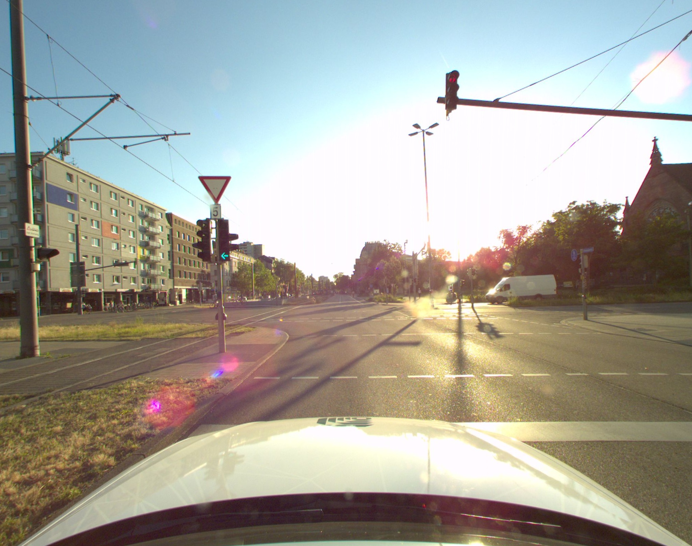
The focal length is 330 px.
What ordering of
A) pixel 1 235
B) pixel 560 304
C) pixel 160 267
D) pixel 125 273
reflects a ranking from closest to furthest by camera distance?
pixel 560 304
pixel 1 235
pixel 125 273
pixel 160 267

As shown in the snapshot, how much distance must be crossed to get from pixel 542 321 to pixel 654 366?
1016 centimetres

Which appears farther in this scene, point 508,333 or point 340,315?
point 340,315

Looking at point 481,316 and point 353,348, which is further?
point 481,316

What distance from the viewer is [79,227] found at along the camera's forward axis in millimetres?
48360

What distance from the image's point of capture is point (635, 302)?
2605 centimetres

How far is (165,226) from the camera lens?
7209 centimetres

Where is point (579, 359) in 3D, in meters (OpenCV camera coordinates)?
(5.03, 1.85, 7.21)

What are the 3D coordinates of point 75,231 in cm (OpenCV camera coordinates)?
(-3510, -519, 4277)

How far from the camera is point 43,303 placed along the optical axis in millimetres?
45732

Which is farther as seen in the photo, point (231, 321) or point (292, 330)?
point (231, 321)

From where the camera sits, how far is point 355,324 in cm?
1582

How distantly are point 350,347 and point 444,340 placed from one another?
306cm

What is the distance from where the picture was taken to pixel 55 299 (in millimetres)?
51626

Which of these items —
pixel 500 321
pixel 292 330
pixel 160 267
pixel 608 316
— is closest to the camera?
pixel 292 330

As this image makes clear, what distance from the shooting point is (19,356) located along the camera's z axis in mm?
8777

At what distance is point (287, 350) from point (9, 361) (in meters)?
7.01

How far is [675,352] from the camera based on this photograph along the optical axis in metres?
7.97

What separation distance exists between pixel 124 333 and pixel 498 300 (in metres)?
32.6

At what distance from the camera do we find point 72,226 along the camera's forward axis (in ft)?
155

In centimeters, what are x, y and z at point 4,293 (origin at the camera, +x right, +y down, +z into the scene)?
(-4412, 273, 4209)

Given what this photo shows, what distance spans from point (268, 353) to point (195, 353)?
6.58ft

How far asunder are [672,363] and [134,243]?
71.3m
